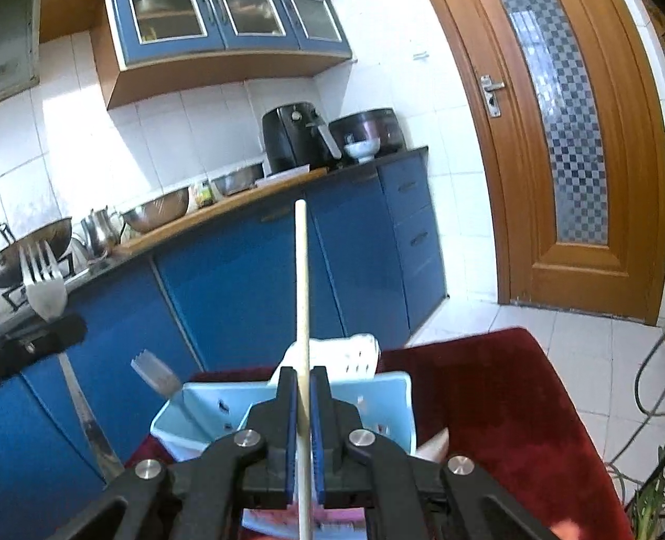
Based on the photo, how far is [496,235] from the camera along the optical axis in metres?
1.340

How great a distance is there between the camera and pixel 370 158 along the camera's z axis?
46.48 inches

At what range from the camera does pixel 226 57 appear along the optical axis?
3.024ft

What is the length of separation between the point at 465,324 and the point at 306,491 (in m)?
1.457

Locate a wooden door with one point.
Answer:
(556, 130)

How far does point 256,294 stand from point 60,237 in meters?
0.547

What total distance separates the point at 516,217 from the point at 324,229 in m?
0.887

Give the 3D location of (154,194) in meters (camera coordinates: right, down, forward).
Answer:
(-0.648, -0.292, 1.038)

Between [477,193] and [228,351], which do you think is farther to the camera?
[477,193]

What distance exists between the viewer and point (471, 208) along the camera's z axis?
1.386m

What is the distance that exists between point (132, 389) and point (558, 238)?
158.9 cm

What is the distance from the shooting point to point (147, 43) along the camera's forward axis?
0.682m

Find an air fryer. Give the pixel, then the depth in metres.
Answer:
[294,135], 1.107 metres

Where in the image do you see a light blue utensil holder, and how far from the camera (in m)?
[391, 405], 0.204 m

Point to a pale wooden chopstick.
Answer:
(302, 287)

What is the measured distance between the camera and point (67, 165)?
30.84 inches

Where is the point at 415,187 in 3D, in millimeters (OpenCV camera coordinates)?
(371, -366, 1366)

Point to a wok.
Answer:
[32,245]

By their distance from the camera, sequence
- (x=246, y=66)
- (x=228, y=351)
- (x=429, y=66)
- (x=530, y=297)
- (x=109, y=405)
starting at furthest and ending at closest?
(x=530, y=297) → (x=429, y=66) → (x=246, y=66) → (x=228, y=351) → (x=109, y=405)

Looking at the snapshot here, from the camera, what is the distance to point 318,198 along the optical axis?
37.25 inches

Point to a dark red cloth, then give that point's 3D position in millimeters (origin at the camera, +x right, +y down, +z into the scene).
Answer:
[499,403], at (191, 143, 304)

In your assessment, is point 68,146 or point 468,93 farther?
point 468,93

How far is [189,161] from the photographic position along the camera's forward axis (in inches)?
44.51
